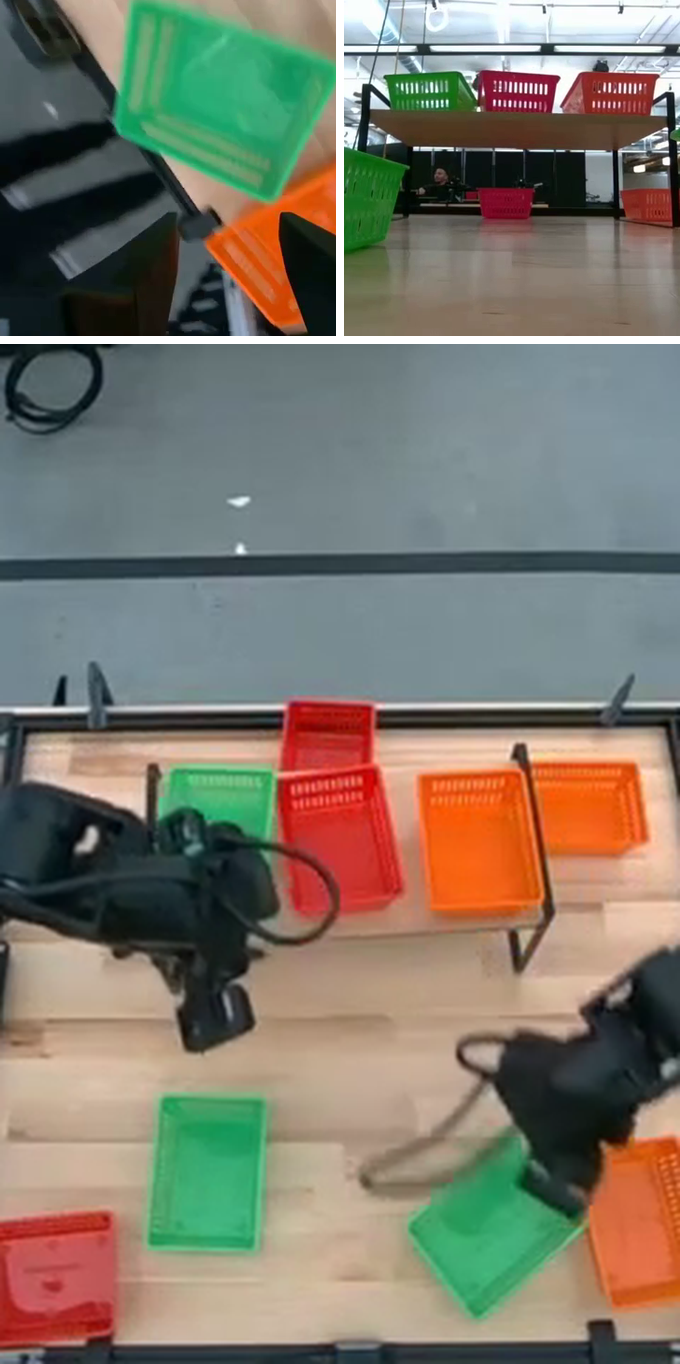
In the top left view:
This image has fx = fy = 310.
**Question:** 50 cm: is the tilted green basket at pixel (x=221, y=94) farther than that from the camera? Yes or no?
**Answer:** no

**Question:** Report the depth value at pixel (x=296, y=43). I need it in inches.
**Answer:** Around 8.9 in.

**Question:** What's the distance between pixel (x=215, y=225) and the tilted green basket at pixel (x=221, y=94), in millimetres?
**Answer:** Best guess: 140 mm.

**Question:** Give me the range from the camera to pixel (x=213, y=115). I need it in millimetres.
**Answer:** Close to 285 mm.

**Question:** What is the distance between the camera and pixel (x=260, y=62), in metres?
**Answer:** Approximately 0.246 m.

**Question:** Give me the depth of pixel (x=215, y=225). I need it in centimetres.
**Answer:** Estimated at 32.8 cm.

